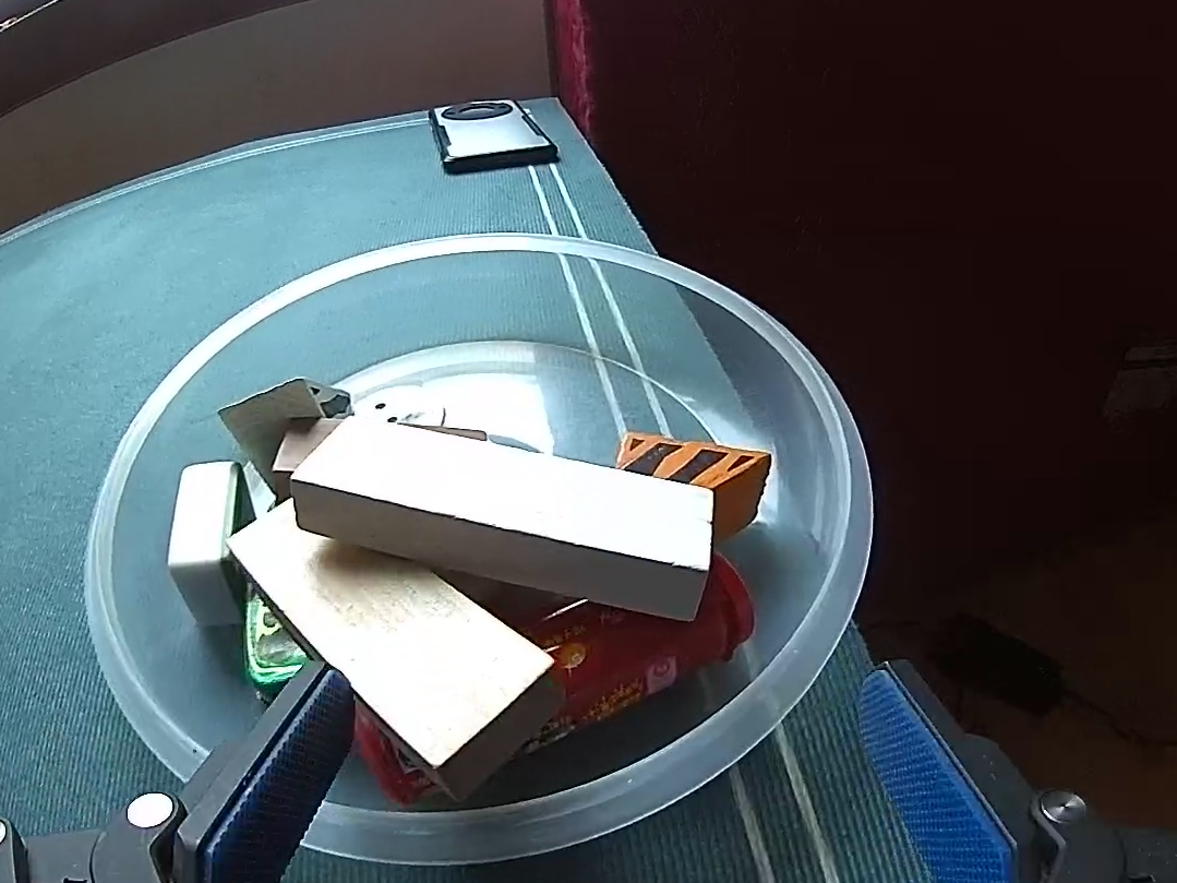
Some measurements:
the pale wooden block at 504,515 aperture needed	28 millimetres
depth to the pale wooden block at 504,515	132 millimetres
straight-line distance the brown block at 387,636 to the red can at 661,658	59 millimetres
